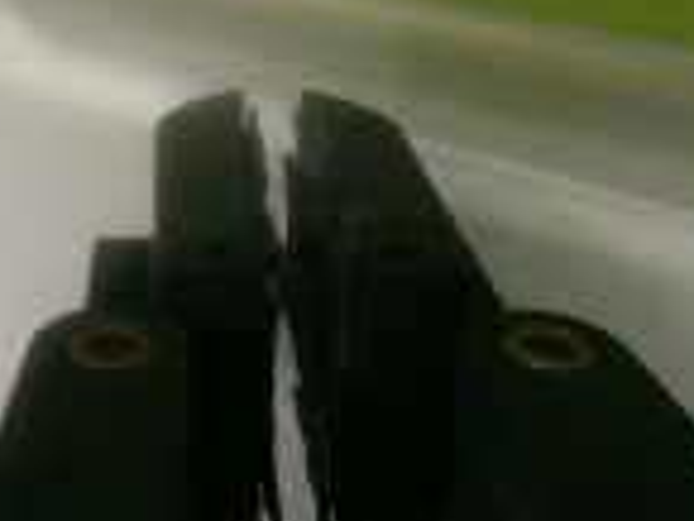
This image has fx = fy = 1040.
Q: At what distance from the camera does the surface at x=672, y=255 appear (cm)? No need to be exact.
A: Somewhere near 12 cm.
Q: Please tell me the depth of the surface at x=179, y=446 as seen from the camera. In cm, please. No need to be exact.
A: 6 cm.
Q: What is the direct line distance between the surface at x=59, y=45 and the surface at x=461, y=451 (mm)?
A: My estimate is 91 mm.
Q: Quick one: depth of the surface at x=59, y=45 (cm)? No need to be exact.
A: Looks like 14 cm.
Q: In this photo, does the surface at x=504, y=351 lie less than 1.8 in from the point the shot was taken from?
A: no
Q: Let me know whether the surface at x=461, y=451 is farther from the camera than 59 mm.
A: yes
